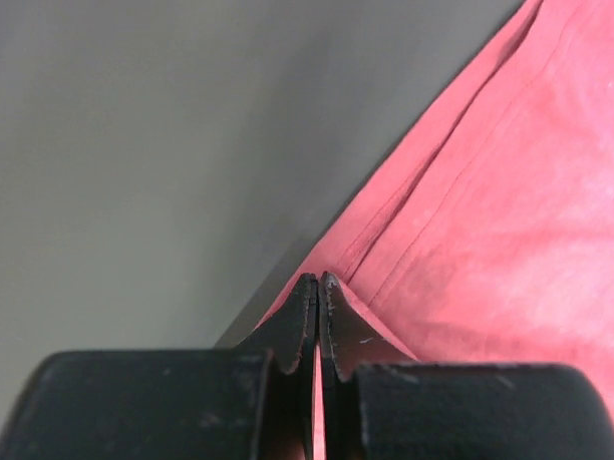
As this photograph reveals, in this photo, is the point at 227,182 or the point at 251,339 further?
the point at 227,182

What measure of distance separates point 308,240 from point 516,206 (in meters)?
0.096

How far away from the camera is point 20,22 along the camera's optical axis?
0.154 metres

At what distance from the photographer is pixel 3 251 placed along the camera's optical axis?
169 millimetres

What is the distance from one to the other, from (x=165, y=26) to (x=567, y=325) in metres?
0.226

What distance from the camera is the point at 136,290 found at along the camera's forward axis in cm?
17.6

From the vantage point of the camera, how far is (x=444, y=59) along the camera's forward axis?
0.165m

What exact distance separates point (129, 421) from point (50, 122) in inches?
6.66

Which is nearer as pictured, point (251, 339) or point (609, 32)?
point (251, 339)

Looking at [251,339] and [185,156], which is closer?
[251,339]

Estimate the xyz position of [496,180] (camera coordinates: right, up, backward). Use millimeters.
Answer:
(85, 22, -174)

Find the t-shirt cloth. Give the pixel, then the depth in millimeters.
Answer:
(512, 212), 177 millimeters

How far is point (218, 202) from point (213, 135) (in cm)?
2.8

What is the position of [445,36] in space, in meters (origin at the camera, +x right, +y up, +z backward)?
(0.059, 0.082, -0.163)

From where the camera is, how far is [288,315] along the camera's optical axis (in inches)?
3.99

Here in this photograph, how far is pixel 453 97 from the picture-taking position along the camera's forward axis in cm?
16.6

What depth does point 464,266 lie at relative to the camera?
0.180 metres

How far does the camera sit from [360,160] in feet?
0.561
